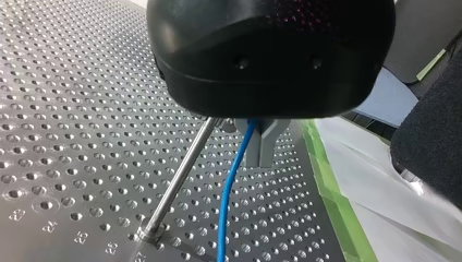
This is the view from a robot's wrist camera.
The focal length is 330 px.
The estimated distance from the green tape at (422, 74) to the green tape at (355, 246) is 106.9 cm.
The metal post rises 10.0 cm from the work surface.
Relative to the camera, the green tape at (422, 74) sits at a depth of 121.0 cm.
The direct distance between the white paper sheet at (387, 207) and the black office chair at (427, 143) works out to 32.8 cm.
